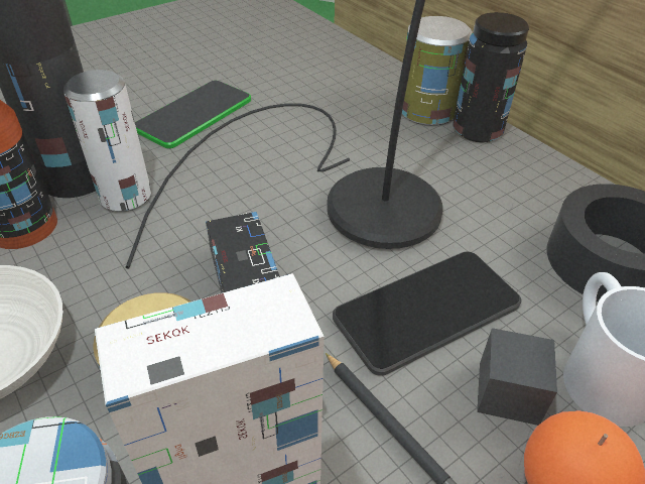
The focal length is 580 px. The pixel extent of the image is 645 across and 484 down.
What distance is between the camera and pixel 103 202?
0.587 meters

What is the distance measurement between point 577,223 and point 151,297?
0.374 m

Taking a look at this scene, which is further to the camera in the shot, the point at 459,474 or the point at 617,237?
the point at 617,237

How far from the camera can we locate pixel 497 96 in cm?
64.6

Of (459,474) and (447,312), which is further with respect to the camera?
(447,312)

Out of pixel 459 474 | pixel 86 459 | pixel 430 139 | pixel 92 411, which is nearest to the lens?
pixel 86 459

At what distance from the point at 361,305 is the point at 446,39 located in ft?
1.087

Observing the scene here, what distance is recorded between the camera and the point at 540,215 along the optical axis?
600 millimetres

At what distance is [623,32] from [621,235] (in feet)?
1.094

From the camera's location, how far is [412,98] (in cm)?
70.1

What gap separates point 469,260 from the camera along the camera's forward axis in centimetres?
53.9

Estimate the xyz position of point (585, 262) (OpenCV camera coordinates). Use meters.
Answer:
(0.228, 0.018, 0.503)

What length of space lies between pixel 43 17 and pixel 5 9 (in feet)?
0.094

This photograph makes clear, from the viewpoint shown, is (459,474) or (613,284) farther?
(613,284)

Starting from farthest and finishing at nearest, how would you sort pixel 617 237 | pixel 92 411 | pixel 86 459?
1. pixel 617 237
2. pixel 92 411
3. pixel 86 459

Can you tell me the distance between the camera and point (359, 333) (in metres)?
0.477

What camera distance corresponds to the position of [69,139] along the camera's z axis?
56.8 cm

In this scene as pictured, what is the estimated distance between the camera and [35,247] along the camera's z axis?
55.7cm

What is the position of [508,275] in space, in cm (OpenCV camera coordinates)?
(17.2, 3.1, 53.7)

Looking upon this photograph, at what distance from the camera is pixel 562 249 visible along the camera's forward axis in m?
0.525

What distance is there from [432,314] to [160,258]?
0.841ft

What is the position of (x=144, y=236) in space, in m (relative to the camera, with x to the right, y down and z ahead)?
(-0.174, -0.005, 0.570)

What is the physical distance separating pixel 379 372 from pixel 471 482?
0.102 meters
